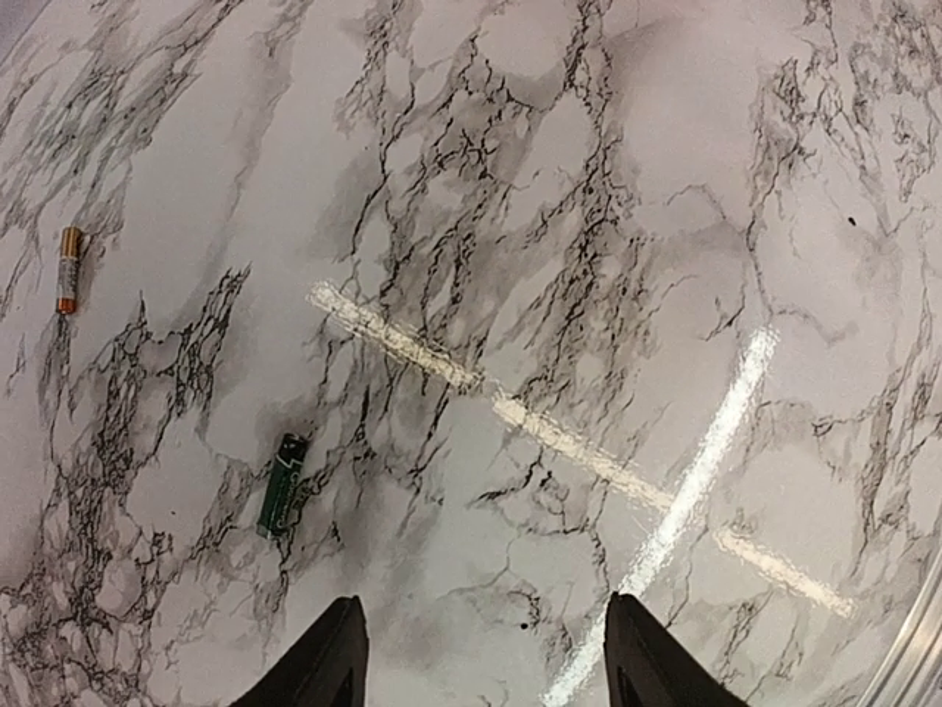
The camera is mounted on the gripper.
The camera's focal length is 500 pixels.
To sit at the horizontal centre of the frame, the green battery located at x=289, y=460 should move right.
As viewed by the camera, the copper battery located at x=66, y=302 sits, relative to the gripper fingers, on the left.
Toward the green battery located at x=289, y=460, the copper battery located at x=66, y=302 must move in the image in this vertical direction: down.
